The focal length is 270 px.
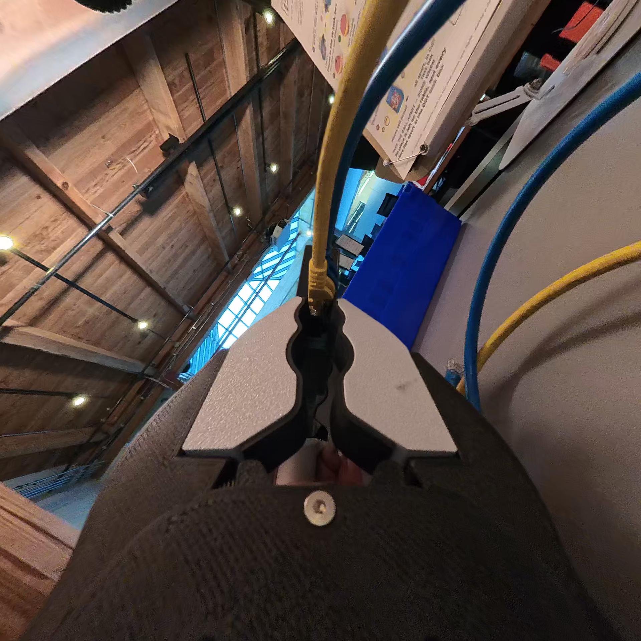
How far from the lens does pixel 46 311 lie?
9.294ft

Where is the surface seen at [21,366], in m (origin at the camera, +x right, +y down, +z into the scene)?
(-3.224, 0.495, 2.897)

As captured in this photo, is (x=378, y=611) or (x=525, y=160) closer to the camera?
(x=378, y=611)

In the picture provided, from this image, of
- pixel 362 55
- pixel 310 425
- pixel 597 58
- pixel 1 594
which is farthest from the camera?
pixel 1 594

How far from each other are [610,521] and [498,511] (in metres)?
0.060

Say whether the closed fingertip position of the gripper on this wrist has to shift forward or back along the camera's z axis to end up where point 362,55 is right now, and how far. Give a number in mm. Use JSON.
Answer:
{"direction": "back", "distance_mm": 82}

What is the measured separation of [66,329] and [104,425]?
7.272 ft

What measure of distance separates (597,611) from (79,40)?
205.2cm

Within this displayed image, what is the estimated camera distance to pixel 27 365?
2.955 m

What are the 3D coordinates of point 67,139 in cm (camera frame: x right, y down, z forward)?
(-210.7, -150.8, 224.4)

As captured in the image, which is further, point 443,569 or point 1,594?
point 1,594

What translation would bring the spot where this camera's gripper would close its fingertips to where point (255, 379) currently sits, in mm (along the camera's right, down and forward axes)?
(-20, 26, -62)

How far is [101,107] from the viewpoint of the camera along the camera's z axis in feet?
7.675

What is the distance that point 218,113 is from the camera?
3.032 meters

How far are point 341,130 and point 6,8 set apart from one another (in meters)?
2.387

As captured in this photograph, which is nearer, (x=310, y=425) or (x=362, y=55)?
(x=362, y=55)

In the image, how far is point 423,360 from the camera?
3.54 inches

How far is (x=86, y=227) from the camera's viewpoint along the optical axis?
2768 millimetres

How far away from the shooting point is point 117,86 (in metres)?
2.359

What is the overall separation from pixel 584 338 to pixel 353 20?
44.9 cm

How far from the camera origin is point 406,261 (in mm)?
355

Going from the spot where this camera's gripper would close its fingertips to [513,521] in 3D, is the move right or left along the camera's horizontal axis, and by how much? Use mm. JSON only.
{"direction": "right", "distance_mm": 37}

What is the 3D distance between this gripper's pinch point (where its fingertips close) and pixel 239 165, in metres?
5.319

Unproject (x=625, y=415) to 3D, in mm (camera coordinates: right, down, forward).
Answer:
(101, 32, 89)

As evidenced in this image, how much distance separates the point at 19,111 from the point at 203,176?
2.174 metres

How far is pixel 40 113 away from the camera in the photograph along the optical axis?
2.006 metres

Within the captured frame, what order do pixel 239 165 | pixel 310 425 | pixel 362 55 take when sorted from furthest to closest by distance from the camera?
1. pixel 239 165
2. pixel 310 425
3. pixel 362 55
